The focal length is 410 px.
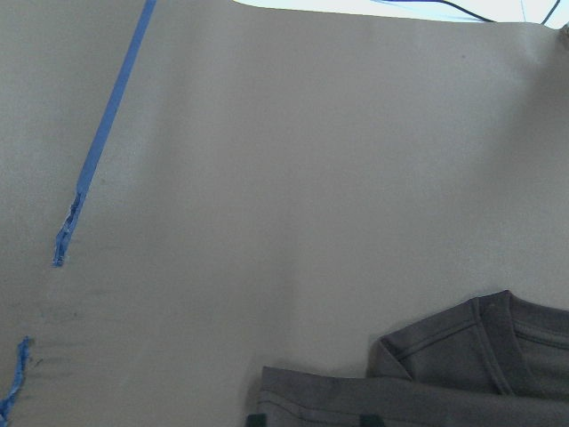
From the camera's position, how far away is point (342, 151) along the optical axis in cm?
30.8

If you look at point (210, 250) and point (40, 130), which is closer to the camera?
point (210, 250)

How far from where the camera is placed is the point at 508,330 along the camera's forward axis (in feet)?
0.824

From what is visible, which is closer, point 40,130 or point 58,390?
point 58,390

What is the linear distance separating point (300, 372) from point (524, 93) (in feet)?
0.910

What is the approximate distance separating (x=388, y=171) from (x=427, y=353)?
0.127m

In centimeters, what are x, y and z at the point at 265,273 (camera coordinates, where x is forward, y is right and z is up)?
(26.9, -1.3, -3.7)

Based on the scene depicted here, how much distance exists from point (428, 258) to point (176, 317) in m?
0.166

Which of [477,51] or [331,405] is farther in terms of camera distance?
[477,51]

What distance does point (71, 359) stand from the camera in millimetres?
247

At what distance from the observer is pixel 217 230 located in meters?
0.282

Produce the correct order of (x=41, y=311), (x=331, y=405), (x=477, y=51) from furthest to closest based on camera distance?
(x=477, y=51)
(x=41, y=311)
(x=331, y=405)

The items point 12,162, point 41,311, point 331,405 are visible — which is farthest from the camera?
point 12,162

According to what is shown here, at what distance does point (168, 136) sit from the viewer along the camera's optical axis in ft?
1.033

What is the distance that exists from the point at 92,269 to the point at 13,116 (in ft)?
0.501

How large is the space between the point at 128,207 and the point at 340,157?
0.156m

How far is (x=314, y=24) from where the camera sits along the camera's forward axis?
36.4cm

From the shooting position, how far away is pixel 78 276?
0.269 m

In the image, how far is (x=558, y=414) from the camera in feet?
0.754

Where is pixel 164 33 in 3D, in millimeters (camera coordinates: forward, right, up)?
(361, -105, 160)

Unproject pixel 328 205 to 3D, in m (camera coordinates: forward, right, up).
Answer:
(0.290, 0.031, 0.008)

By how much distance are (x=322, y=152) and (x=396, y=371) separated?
0.518ft

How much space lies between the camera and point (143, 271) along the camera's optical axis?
27.0 centimetres
